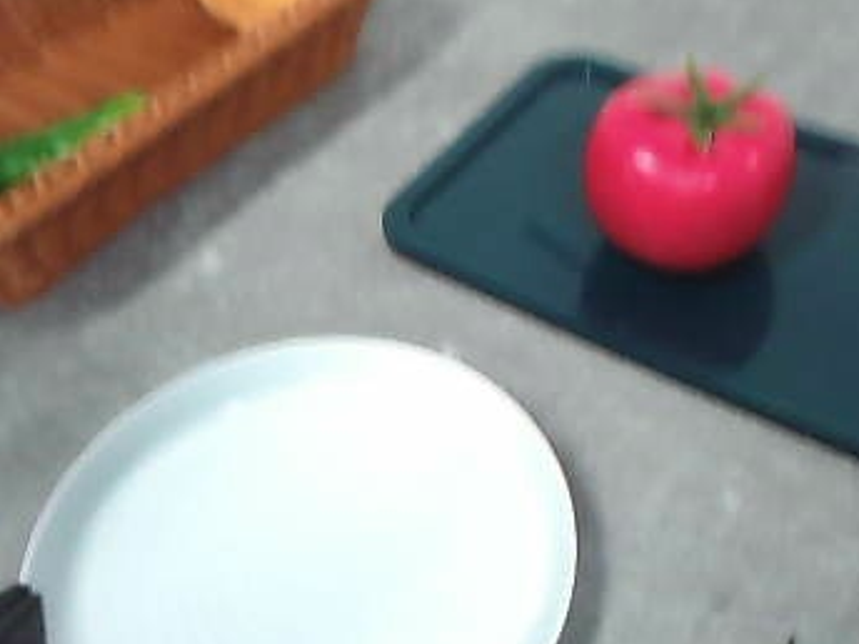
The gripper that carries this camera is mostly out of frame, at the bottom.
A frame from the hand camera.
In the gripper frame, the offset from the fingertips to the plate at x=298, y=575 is 5.5 cm to the left, 13.9 cm down and 22.6 cm forward.
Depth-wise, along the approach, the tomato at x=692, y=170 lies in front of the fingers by 31.1 cm.
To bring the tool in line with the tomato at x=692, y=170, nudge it right.
